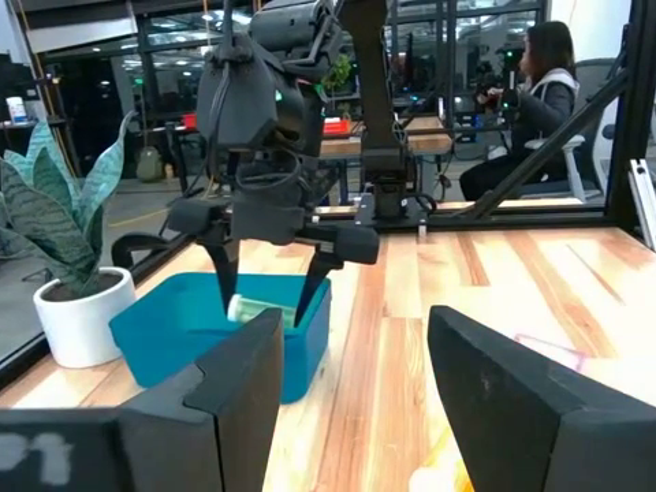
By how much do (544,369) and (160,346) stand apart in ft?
1.19

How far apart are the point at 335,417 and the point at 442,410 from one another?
0.09 metres

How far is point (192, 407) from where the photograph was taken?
6.0 centimetres

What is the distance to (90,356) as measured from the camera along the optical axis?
1.447 ft

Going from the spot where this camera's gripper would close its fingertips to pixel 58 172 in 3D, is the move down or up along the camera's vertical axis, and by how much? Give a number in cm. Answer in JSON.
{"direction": "up", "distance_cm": 8.9}

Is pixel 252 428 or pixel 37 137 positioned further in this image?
pixel 37 137

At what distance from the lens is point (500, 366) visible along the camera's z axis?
0.07m

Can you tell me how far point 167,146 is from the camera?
4356 millimetres

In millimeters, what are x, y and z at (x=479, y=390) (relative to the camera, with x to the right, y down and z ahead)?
(27, 26, 79)

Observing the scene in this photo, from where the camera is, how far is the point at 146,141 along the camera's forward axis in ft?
14.32

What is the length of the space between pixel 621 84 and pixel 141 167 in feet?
14.51

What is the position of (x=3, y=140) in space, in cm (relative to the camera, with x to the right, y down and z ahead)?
(-260.4, -84.9, 347.6)

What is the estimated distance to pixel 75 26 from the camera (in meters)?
4.11

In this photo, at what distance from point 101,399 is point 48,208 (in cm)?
17.7

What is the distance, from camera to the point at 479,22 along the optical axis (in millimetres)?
3577

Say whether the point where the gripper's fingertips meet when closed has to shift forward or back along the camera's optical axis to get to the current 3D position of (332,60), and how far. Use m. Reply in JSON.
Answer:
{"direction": "forward", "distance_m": 0.243}

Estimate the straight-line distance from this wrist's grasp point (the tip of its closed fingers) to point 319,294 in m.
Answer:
0.31

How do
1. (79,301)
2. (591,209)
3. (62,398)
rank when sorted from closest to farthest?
(62,398), (79,301), (591,209)

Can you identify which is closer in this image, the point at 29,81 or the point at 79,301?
the point at 79,301

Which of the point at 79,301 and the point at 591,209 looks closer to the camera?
the point at 79,301

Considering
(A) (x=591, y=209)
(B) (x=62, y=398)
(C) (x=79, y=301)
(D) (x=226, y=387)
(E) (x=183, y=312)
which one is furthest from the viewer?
(A) (x=591, y=209)

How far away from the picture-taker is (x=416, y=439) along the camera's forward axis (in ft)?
1.06

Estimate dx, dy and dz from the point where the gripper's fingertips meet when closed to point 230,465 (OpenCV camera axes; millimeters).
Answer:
(-23, 12, -45)

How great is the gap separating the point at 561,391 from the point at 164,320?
474mm

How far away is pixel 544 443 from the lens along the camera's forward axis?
61mm

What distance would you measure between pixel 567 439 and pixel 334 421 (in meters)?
0.32

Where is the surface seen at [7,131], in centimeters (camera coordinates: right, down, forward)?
(-256.6, -91.3, 347.1)
